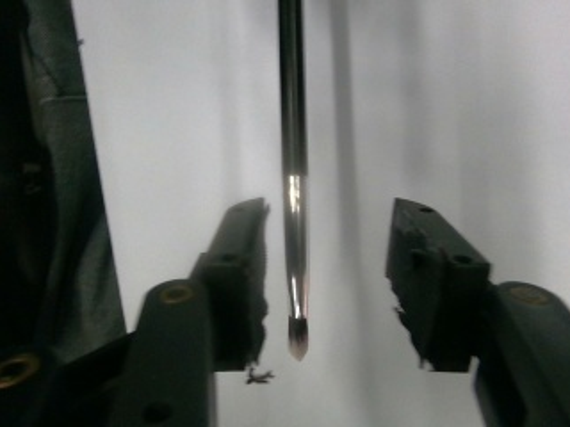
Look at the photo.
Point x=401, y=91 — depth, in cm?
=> Approximately 17.5 cm.
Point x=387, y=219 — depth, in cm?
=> Approximately 18.0 cm.
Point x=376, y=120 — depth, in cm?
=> Approximately 17.6 cm.
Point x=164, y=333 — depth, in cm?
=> Approximately 6.3 cm.
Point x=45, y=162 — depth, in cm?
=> Approximately 21.4 cm.
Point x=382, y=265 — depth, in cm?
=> Approximately 18.3 cm.
